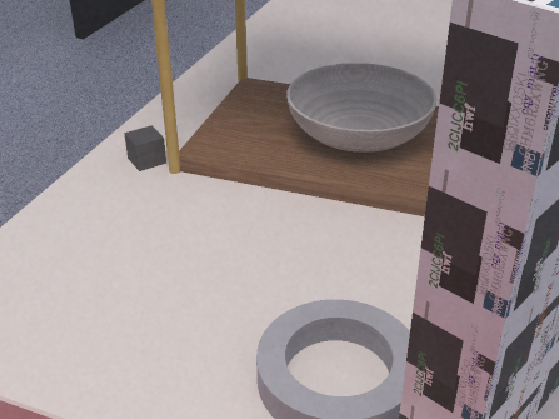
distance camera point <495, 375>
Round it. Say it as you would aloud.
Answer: Forty-one centimetres.
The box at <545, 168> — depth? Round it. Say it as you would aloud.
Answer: Thirty-four centimetres.
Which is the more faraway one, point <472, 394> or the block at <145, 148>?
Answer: The block at <145, 148>.
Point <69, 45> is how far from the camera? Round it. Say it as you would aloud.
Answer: Two hundred sixty-eight centimetres.
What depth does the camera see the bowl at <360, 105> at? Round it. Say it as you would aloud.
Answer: Eighty-four centimetres.
